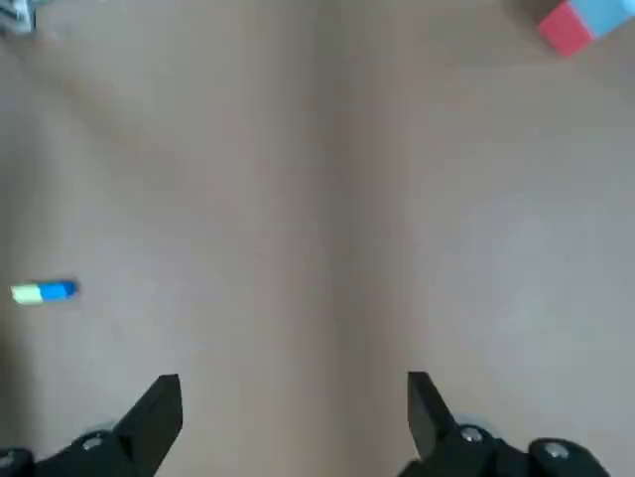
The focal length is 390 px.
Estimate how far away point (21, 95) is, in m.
0.573
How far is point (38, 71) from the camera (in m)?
0.568
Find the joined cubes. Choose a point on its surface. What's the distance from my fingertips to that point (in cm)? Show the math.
Where the fingertips would meet: pixel (297, 375), depth: about 15.6 cm
Joined cubes: pixel (45, 290), depth: about 57.3 cm
Forward = object depth - fingertip depth = 57.3 - 15.6 = 41.7 cm
Right of the fingertips: about -40.3 cm
Down from the fingertips: about 2.1 cm
Total distance = sqrt(forward^2 + right^2 + down^2) = sqrt(41.7^2 + (-40.3)^2 + 2.1^2) = 58.0 cm
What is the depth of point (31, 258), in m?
0.591
